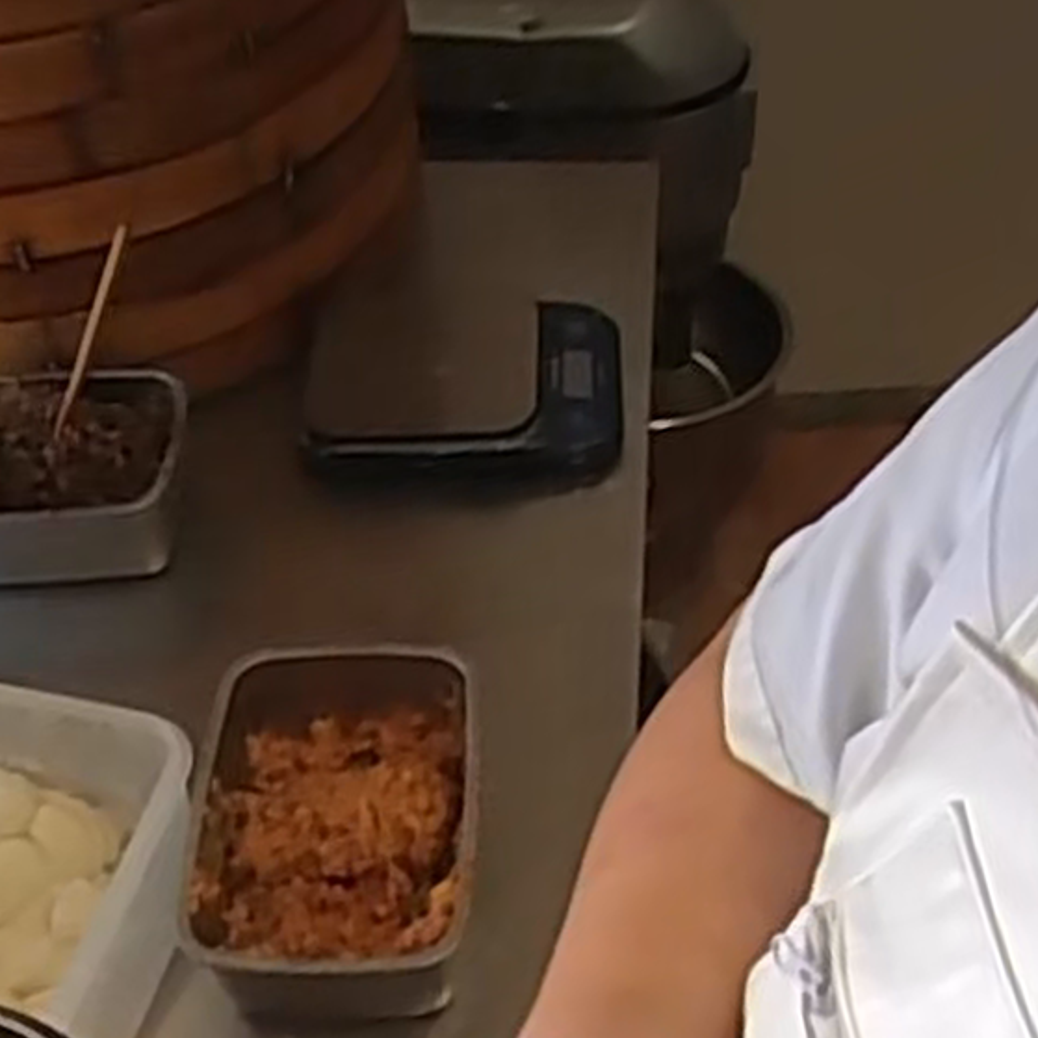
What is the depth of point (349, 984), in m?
0.689
